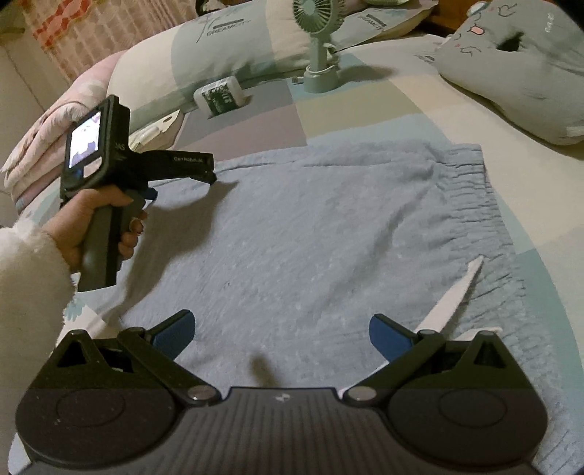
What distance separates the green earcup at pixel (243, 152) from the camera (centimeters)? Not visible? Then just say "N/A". N/A
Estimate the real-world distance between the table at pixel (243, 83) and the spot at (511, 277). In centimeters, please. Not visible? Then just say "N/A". N/A
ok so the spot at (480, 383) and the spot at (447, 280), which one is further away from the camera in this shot The spot at (447, 280).
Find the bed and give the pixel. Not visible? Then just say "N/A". (365, 99)
